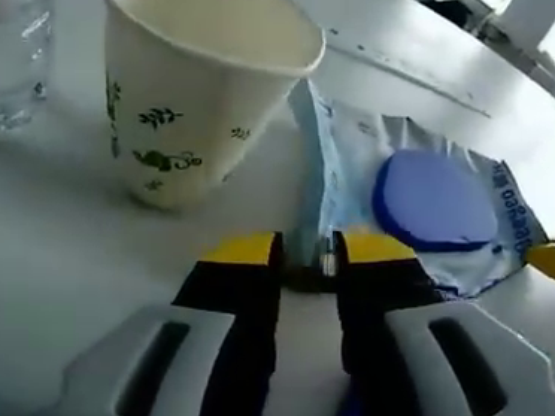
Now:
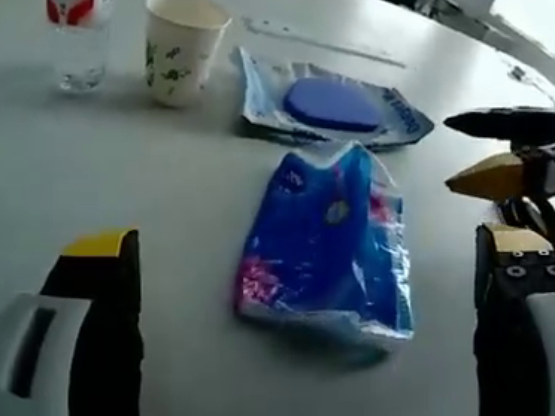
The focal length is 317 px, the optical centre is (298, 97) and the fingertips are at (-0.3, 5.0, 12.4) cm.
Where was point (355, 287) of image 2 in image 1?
out of view
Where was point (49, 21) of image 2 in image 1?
out of view
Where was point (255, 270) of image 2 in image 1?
out of view
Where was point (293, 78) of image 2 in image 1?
[385, 148]
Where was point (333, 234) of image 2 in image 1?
out of view
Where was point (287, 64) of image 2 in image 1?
[376, 118]
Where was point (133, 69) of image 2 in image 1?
[97, 103]
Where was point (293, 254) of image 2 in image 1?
out of view
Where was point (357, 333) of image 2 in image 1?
out of view
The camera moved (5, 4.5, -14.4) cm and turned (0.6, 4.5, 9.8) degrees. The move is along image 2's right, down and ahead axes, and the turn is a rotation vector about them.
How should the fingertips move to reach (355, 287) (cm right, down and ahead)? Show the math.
In image 1: out of view, so can't triangulate
Depth ≈ 13.5 cm
Right of the camera ≈ 2.9 cm
Down from the camera ≈ 9.4 cm
From the fingertips = (right, down, depth) − fingertips = (2.9, 9.4, 13.5) − (-0.3, 5.0, 12.4) = (3.2, 4.4, 1.1) cm
Between the fingers? no
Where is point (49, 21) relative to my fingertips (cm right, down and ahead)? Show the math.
In image 1: out of view, so can't triangulate
Depth ≈ 17.8 cm
Right of the camera ≈ -18.7 cm
Down from the camera ≈ -5.7 cm
From the fingertips = (right, down, depth) − fingertips = (-18.7, -5.7, 17.8) − (-0.3, 5.0, 12.4) = (-18.4, -10.7, 5.4) cm
Between the fingers? no
